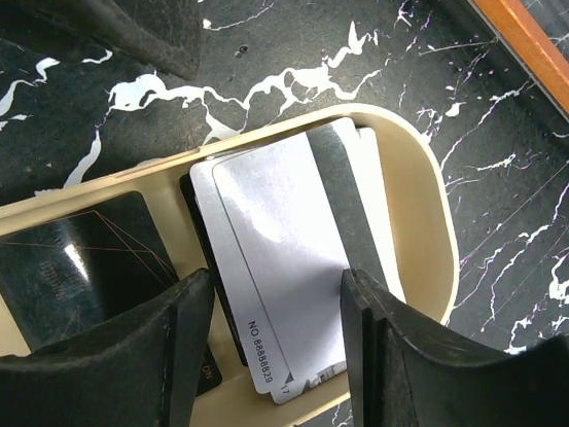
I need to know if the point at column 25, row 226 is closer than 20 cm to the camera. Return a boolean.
true
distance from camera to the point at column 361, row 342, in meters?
0.103
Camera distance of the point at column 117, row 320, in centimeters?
9.3
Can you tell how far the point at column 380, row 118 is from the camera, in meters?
0.140
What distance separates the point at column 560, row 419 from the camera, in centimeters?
3.4
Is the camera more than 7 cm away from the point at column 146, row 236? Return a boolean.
true
